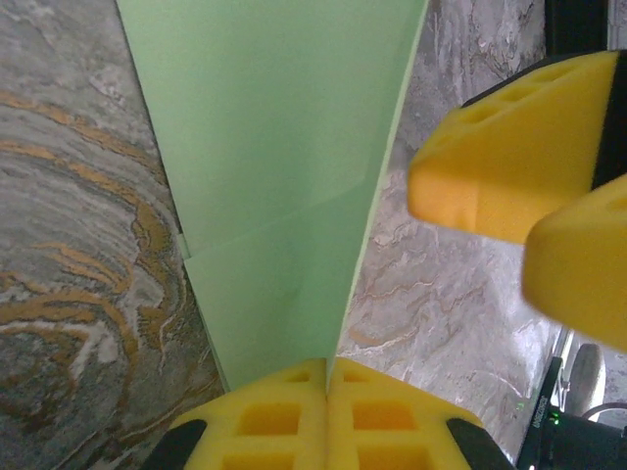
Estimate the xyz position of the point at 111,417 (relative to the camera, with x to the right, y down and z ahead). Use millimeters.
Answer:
(-38, 33, 69)

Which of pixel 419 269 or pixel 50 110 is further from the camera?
pixel 419 269

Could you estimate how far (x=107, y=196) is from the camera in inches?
2.65

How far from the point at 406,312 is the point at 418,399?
90 millimetres

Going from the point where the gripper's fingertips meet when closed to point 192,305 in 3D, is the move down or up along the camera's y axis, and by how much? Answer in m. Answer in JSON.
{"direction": "up", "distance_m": 0.020}

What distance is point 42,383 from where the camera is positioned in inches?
2.41

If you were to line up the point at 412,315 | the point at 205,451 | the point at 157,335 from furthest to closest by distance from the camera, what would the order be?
1. the point at 412,315
2. the point at 157,335
3. the point at 205,451

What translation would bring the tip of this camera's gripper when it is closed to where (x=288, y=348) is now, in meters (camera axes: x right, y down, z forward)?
(-0.009, -0.006, 0.005)

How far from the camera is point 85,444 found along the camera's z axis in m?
0.07

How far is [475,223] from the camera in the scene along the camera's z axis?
0.340ft

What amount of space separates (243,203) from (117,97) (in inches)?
1.28

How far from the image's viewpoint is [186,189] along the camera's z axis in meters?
0.08

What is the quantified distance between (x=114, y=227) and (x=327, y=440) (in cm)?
5.1

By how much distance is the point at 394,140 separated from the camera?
142mm

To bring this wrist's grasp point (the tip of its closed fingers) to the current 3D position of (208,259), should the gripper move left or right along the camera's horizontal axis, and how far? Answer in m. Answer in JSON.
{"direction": "left", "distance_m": 0.025}

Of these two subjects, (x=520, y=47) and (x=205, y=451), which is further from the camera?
(x=520, y=47)

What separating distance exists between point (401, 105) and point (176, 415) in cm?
12.3

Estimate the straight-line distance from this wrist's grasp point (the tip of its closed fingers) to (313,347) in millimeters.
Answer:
11

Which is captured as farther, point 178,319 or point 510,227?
point 510,227

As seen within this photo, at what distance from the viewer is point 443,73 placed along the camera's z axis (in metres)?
0.17

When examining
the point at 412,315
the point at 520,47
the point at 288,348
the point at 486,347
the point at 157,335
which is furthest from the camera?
the point at 520,47

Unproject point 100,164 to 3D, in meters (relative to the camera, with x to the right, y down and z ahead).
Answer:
(-0.038, -0.012, 0.066)

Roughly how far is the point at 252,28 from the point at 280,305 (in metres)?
0.07

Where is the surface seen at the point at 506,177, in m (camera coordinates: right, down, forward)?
(0.050, -0.015, 0.101)

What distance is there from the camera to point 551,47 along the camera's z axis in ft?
1.08

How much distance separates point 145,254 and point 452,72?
166mm

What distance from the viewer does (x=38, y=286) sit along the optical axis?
60 millimetres
